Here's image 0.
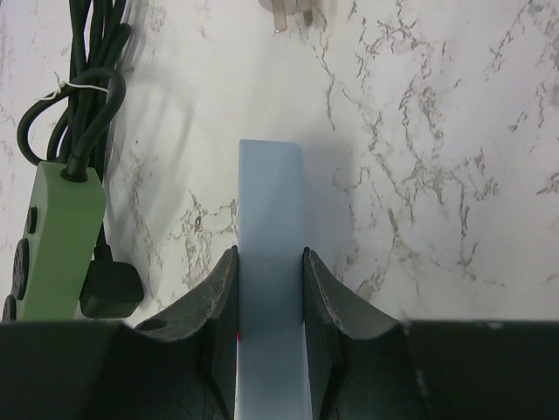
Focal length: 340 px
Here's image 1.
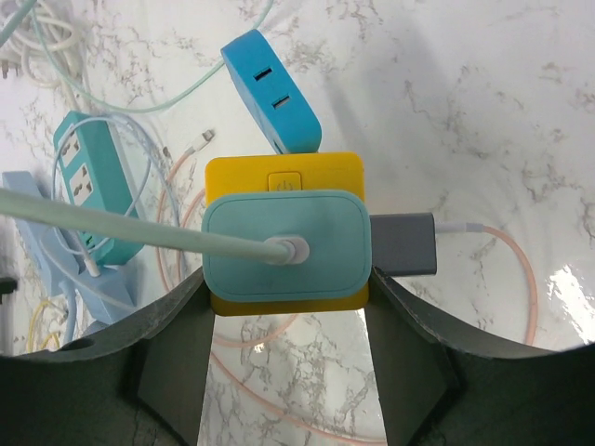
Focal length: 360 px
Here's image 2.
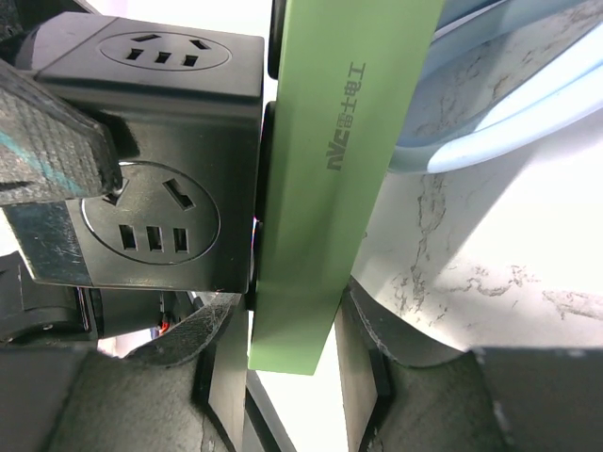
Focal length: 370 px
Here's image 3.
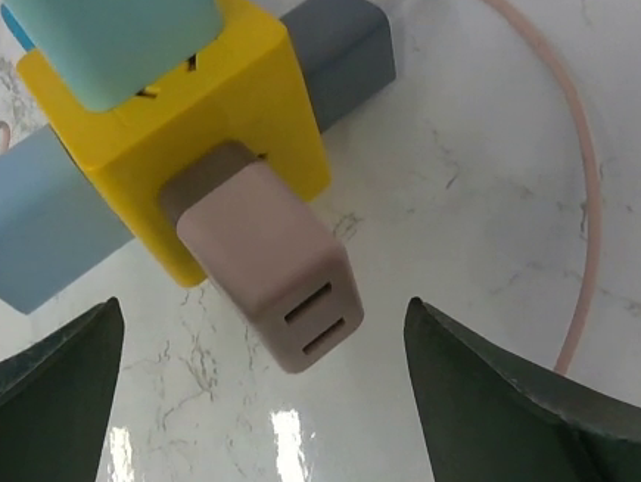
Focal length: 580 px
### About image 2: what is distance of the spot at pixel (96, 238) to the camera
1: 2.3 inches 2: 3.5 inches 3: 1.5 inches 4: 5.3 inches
2

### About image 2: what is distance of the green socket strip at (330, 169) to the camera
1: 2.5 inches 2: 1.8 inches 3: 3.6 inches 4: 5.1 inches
3

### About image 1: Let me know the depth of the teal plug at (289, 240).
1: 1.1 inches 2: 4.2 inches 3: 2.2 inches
2

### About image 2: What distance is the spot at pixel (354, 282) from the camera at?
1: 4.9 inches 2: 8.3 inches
1

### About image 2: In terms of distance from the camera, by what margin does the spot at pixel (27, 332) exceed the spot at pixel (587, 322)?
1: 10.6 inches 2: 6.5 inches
2

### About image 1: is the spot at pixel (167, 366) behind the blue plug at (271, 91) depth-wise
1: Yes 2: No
2

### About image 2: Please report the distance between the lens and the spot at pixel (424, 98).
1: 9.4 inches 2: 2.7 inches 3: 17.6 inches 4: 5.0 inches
4

